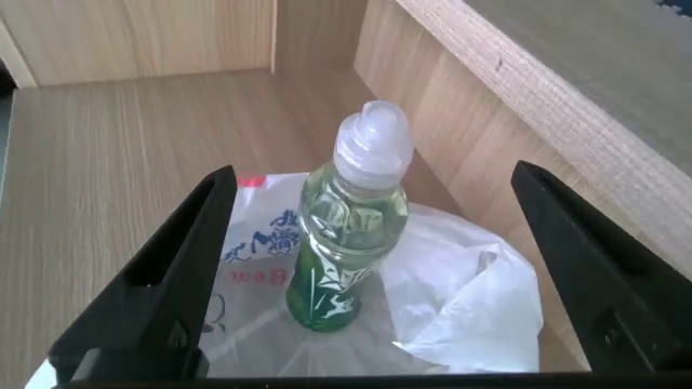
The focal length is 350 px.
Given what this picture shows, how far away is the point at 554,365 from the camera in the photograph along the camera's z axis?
0.302 metres

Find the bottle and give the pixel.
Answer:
[341,249]
